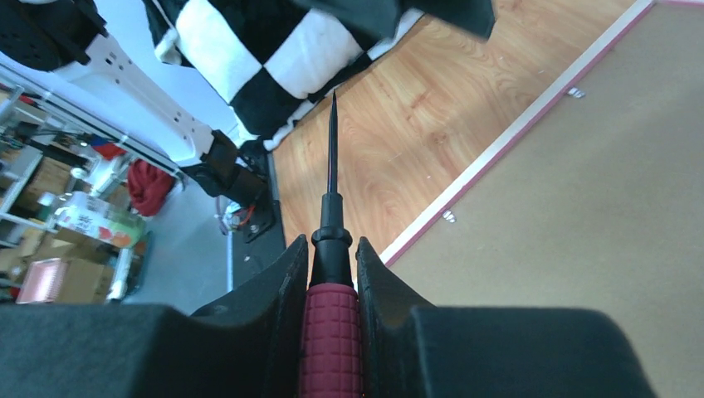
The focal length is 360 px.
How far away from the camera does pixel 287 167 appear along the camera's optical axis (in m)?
0.656

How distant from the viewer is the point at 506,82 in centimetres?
43.2

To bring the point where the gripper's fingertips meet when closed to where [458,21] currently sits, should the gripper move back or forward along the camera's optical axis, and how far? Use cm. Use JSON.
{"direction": "forward", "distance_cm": 3.9}

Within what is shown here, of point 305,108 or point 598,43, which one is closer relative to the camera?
point 598,43

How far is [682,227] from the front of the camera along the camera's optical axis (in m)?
0.255

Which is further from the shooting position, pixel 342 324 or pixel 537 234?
pixel 537 234

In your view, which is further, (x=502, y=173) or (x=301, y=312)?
(x=502, y=173)

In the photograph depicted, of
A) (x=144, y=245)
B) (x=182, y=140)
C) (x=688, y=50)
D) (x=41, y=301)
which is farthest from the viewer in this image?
(x=41, y=301)

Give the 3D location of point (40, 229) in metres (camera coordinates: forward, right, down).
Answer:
(3.339, -2.913, 0.305)

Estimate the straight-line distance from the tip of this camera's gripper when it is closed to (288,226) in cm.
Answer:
43.1

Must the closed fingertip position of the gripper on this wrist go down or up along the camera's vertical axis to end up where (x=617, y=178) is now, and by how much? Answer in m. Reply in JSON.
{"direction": "up", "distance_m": 0.035}

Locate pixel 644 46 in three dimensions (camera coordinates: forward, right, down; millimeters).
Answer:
(337, 282, -143)

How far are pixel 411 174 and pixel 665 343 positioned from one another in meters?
0.288

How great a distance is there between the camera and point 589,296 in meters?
0.269

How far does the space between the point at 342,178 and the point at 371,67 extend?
0.765 ft

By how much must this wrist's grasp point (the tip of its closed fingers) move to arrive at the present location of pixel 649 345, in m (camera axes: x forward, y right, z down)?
(0.087, 0.206, 0.079)

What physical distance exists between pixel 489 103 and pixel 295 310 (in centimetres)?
41.1

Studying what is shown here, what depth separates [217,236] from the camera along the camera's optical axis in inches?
26.94

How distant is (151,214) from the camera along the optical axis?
37.48 inches

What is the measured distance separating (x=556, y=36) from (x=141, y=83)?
20.16 inches

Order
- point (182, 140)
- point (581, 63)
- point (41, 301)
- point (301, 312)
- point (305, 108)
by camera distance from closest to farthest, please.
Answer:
point (301, 312)
point (581, 63)
point (182, 140)
point (305, 108)
point (41, 301)

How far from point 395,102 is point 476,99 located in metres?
0.135

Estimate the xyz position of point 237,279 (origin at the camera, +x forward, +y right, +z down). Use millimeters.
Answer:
(578, -181, 133)

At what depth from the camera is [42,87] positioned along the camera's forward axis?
67.5 centimetres

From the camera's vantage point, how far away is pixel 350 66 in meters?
0.650

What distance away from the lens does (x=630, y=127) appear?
0.310 metres

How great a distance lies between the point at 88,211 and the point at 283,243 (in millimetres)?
615
